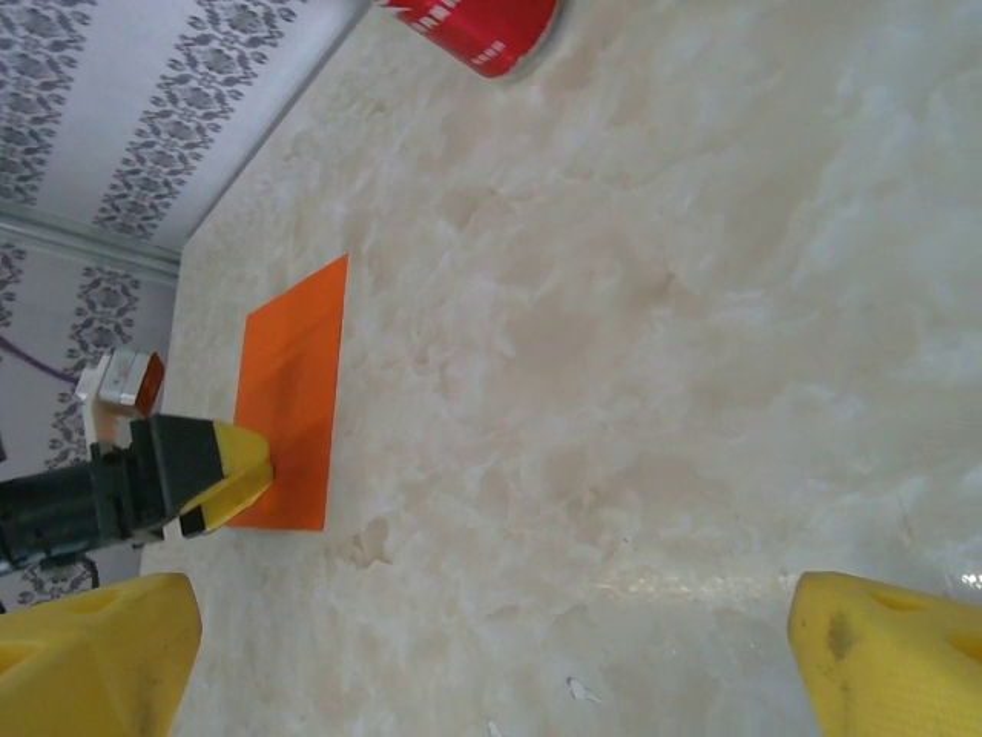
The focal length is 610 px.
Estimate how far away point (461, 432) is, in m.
0.303
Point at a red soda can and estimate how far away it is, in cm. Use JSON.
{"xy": [493, 34], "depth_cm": 29.2}
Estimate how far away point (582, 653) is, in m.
0.226
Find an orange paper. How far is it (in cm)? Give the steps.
Pixel: (292, 349)
Endpoints: (275, 528), (296, 285)
Apparent span = √((296 - 275)² + (528 - 285)²) = 244 px
True span ≈ 19.6 cm
Distance = focal length × true span / apparent span = 610 × 19.6 / 244 = 49.0 cm
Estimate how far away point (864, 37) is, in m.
0.189
